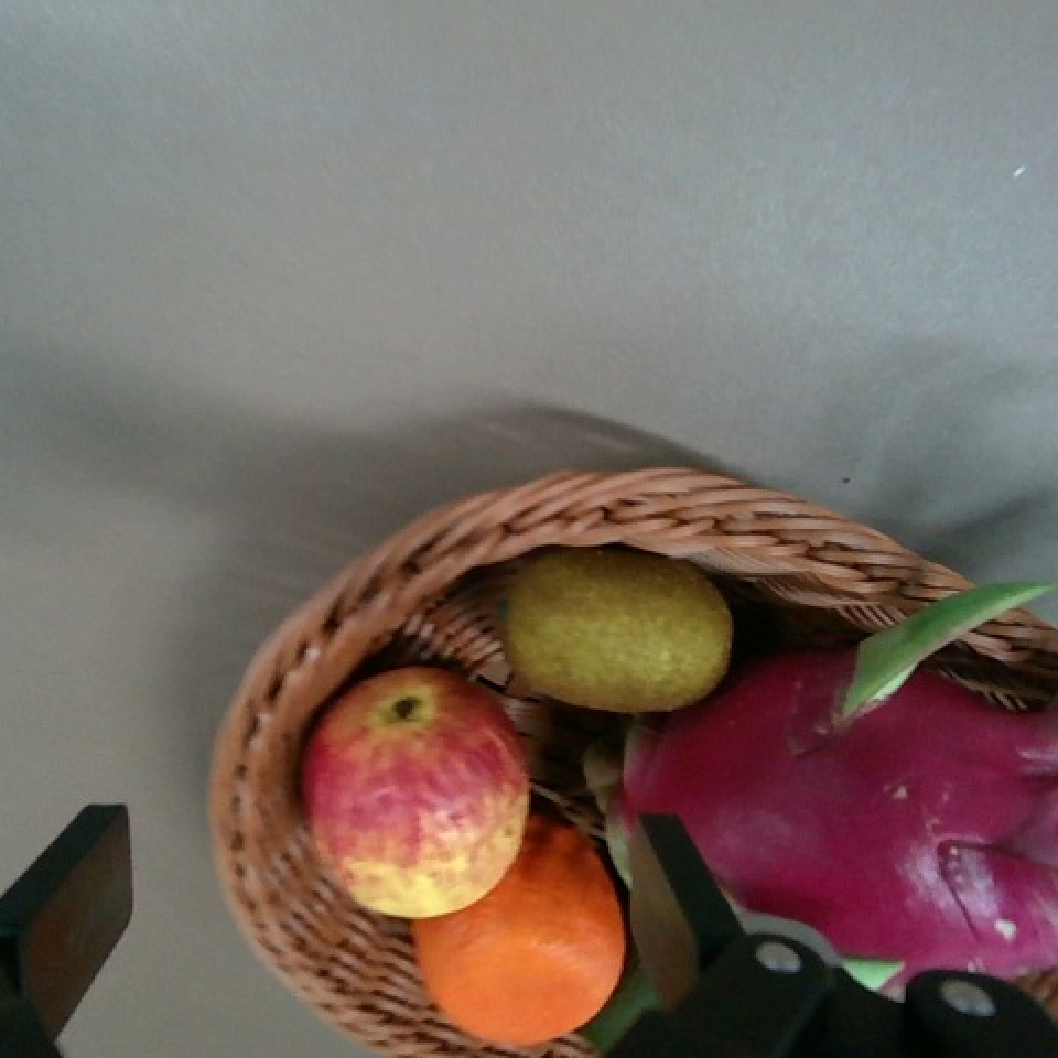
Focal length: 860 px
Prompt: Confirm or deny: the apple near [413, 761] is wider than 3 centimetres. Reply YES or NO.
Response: YES

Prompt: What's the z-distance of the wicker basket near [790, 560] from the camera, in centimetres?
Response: 22.6

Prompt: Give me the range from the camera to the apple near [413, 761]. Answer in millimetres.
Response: 241

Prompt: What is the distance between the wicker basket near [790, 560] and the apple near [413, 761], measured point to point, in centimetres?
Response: 11.6

